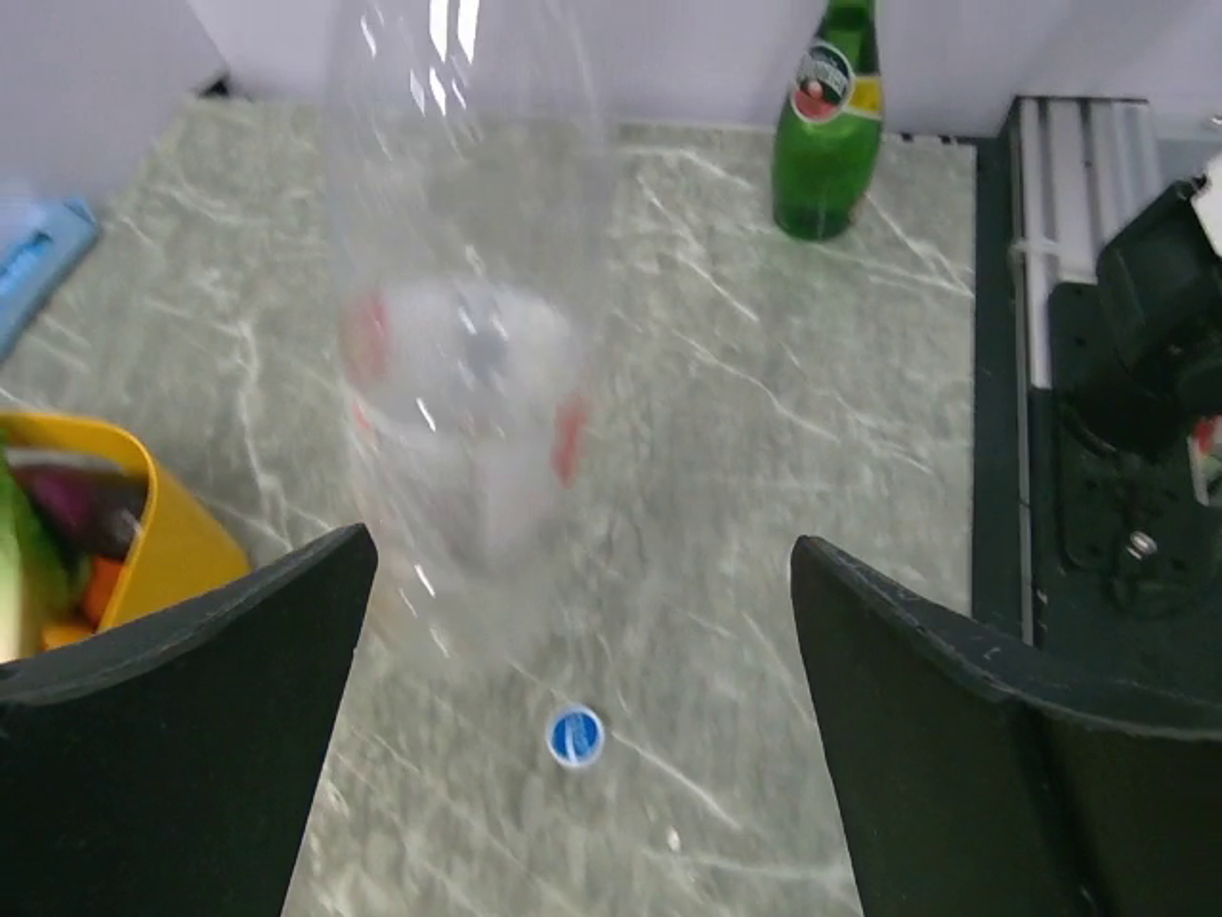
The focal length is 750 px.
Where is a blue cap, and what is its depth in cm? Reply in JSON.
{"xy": [575, 730], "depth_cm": 37.9}
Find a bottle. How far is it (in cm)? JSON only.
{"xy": [829, 132], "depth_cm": 45.1}
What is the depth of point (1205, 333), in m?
0.320
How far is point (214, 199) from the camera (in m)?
0.626
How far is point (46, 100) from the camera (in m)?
0.580
